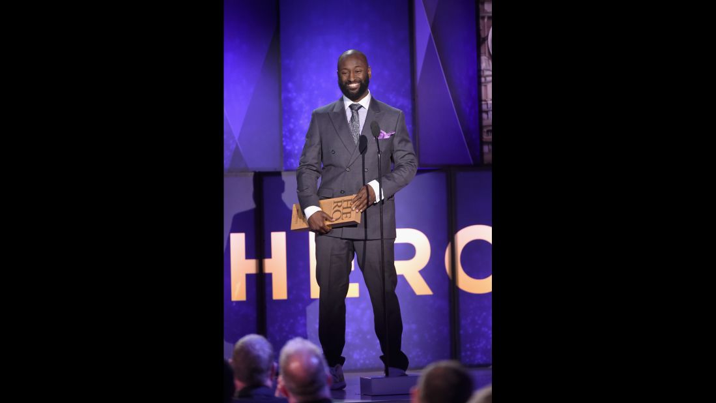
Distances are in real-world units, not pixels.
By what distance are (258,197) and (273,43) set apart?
3.57ft

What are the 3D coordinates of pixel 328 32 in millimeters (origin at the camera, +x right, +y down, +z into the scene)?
(-211, -1186, 10977)

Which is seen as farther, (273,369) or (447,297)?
(447,297)

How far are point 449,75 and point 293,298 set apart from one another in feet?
6.30

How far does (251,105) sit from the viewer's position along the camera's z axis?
10.9m

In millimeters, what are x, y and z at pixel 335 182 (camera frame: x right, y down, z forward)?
(-127, -106, 8922)

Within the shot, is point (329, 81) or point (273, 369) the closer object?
point (273, 369)

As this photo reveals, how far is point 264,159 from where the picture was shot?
35.7 ft

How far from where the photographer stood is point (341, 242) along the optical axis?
29.0 feet

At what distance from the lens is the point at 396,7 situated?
36.3ft

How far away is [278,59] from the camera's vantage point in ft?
35.8

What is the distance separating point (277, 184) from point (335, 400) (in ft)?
10.2

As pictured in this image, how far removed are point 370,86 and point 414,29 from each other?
515 mm

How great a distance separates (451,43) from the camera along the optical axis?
11.0 meters

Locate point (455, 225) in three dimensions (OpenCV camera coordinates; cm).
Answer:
(69, 17, 1102)

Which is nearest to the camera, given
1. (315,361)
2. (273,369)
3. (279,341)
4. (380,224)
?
(315,361)

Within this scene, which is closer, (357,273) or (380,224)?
(380,224)

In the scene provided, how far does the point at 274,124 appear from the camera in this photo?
10.9 metres

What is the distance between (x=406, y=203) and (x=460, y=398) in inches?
219

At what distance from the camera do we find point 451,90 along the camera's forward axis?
11023 mm

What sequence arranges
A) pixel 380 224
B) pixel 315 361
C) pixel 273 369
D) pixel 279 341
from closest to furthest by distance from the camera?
pixel 315 361 → pixel 273 369 → pixel 380 224 → pixel 279 341

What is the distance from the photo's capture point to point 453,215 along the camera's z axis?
11023 mm

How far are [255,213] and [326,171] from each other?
6.20ft
